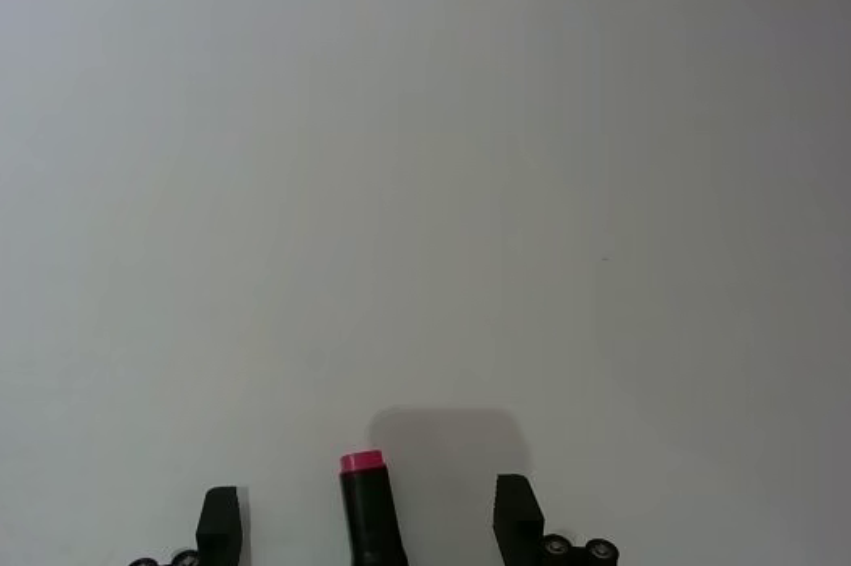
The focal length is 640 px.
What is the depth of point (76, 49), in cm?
24.7
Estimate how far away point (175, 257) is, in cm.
21.9
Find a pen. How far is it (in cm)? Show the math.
Position in the image: (374, 537)
Edge pixels: (350, 547), (402, 540)
Span in the image = sqrt((402 - 350)^2 + (547 - 540)^2) = 52 px
Actual span: about 1.5 cm
Distance from the camera = focal length * actual span / span in the image = 640 * 1.5 / 52 = 18.5 cm
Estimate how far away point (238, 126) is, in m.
0.242
